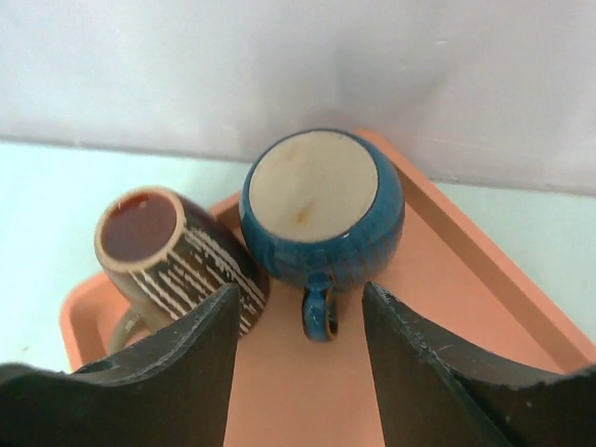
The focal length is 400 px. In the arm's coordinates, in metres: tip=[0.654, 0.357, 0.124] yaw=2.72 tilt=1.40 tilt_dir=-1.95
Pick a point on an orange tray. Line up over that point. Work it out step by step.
Orange tray: pixel (299, 429)
Spot straight below the gripper: (318, 319)
Error right in the picture: about -0.018 m
Error up in the picture: about -0.044 m
Picture right, in the arm's axes = (cos(yaw), sin(yaw)) = (cos(2.72), sin(2.72)) = (-0.912, 0.409)
Picture up, in the arm's axes = (-sin(yaw), cos(yaw)) = (-0.409, -0.912)
Move = error right * picture right + error up * picture up = -0.018 * (-0.912, 0.409) + (-0.044) * (-0.409, -0.912) = (0.034, 0.033) m
Goal = tip + move = (0.654, 0.357) + (0.034, 0.033) = (0.688, 0.390) m
Distance to move = sqrt(0.034^2 + 0.033^2) = 0.047 m
Lined up before moving (within 0.02 m)? 0.047 >= 0.02, so no
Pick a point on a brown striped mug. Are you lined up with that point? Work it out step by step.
Brown striped mug: pixel (182, 255)
Spot straight below the gripper: (318, 319)
Error right in the picture: about -0.049 m
Error up in the picture: about 0.017 m
Picture right, in the arm's axes = (cos(yaw), sin(yaw)) = (cos(2.72), sin(2.72)) = (-0.912, 0.409)
Picture up, in the arm's axes = (-sin(yaw), cos(yaw)) = (-0.409, -0.912)
Move = error right * picture right + error up * picture up = -0.049 * (-0.912, 0.409) + 0.017 * (-0.409, -0.912) = (0.038, -0.036) m
Goal = tip + move = (0.654, 0.357) + (0.038, -0.036) = (0.692, 0.321) m
Distance to move = sqrt(0.038^2 + (-0.036)^2) = 0.052 m
Lined up (within 0.02 m)? 0.052 >= 0.02, so no
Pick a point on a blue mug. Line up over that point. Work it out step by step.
Blue mug: pixel (323, 209)
Spot straight below the gripper: (318, 319)
Error right in the picture: about 0.007 m
Error up in the picture: about 0.045 m
Picture right, in the arm's axes = (cos(yaw), sin(yaw)) = (cos(2.72), sin(2.72)) = (-0.912, 0.409)
Picture up, in the arm's axes = (-sin(yaw), cos(yaw)) = (-0.409, -0.912)
Move = error right * picture right + error up * picture up = 0.007 * (-0.912, 0.409) + 0.045 * (-0.409, -0.912) = (-0.025, -0.038) m
Goal = tip + move = (0.654, 0.357) + (-0.025, -0.038) = (0.629, 0.319) m
Distance to move = sqrt((-0.025)^2 + (-0.038)^2) = 0.045 m
Lined up before moving (within 0.02 m)? 0.045 >= 0.02, so no
